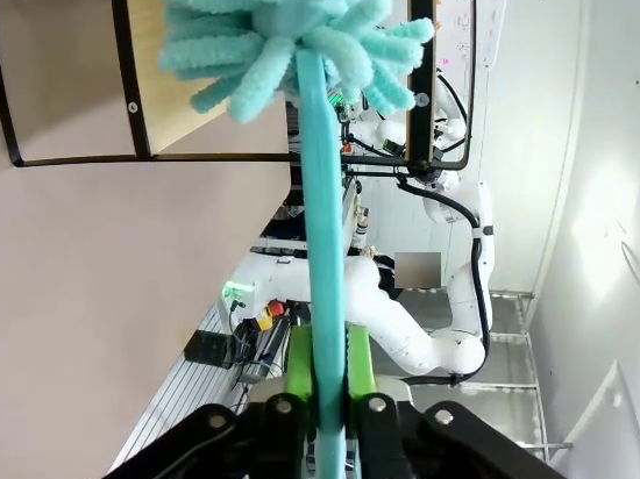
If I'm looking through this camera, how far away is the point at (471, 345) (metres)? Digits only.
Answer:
0.984
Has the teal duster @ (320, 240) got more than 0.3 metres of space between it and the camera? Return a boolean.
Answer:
False
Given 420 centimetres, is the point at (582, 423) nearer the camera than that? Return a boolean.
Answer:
True
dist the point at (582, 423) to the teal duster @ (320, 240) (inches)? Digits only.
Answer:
127.6
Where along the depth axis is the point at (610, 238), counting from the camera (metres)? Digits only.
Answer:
2.418
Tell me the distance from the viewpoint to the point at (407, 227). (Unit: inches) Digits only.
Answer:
151.1
